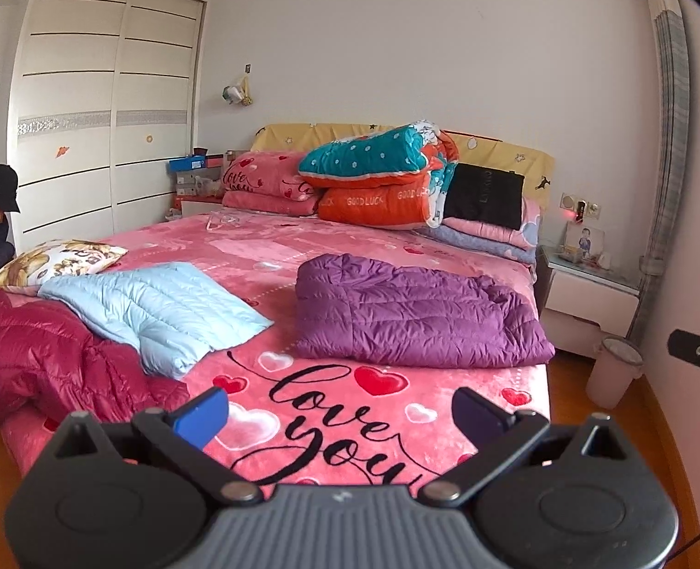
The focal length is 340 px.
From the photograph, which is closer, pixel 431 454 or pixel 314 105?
pixel 431 454

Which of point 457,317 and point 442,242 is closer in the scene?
point 457,317

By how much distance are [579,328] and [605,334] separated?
0.146 metres

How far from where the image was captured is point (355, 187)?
1.496 meters

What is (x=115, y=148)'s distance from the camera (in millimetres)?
1901

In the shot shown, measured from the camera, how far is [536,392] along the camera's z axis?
1.668ft

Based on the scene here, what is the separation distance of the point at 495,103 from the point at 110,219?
2602mm

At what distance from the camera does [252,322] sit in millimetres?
602

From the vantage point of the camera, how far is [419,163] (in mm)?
1290

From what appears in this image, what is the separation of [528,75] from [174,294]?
77.41 inches

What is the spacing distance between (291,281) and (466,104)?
59.56 inches

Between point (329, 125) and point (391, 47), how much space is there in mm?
651

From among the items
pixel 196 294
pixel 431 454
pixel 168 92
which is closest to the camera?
pixel 431 454

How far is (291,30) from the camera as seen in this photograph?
191.5 cm

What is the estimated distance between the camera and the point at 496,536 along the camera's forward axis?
4.5 cm

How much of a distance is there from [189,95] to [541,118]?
2.589m

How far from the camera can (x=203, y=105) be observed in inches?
93.77

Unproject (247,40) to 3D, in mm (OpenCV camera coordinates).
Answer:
(-757, -1890, 2065)

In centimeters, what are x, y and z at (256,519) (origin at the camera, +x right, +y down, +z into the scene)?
(-1.7, 4.2, 5.0)

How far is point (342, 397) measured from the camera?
0.472 metres

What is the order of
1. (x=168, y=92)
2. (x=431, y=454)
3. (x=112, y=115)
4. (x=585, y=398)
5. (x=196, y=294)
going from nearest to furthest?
1. (x=431, y=454)
2. (x=196, y=294)
3. (x=585, y=398)
4. (x=112, y=115)
5. (x=168, y=92)

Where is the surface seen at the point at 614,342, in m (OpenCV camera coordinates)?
(1.149, 0.221, 1.146)

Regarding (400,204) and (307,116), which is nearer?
(400,204)
